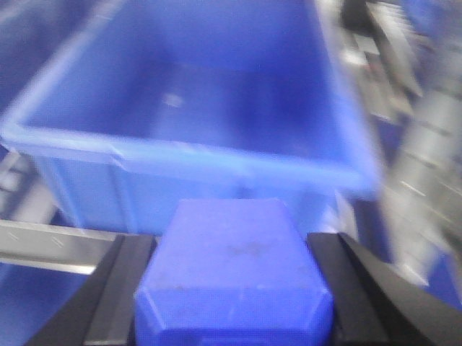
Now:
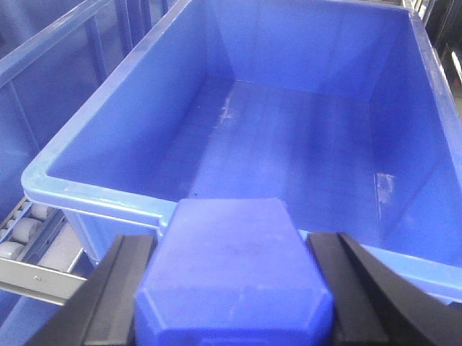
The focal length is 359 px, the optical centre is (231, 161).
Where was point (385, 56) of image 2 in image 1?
[298, 37]
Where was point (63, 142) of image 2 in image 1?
[31, 102]
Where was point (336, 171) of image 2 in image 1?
[263, 132]
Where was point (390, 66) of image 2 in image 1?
[302, 45]
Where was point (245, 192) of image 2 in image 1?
hidden
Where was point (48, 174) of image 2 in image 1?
[21, 125]
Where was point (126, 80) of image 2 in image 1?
[78, 56]
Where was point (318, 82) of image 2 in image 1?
[248, 62]
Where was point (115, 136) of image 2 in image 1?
[72, 103]
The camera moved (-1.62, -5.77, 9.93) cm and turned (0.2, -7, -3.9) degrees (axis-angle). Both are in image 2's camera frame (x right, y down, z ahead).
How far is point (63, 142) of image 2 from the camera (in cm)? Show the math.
Match in image 1: (31, 102)
Lens distortion: small
Corrected for the turn = (31, 102) rotated by (-0.2, 7, 3.9) degrees = (89, 95)
Disparity in y = 95 - 142 = -47 px
Pixels from centre = 95 - 161 = -66 px
Depth = (focal length * move down - pixels from centre * move ahead) / disparity = (359 * (-5.77) - (-66) * 9.93) / (-47) = (-2071.43 - (-655.38)) / (-47) = -1416.05 / (-47) = 30.1 cm
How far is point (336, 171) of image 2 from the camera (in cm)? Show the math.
Match in image 1: (263, 132)
Lens distortion: small
Corrected for the turn = (263, 132) rotated by (-0.2, 7, 3.9) degrees = (310, 137)
Disparity in y = 137 - 171 = -34 px
Pixels from centre = 137 - 161 = -24 px
Depth = (focal length * move down - pixels from centre * move ahead) / disparity = (359 * (-5.77) - (-24) * 9.93) / (-34) = (-2071.43 - (-238.32)) / (-34) = -1833.11 / (-34) = 53.9 cm
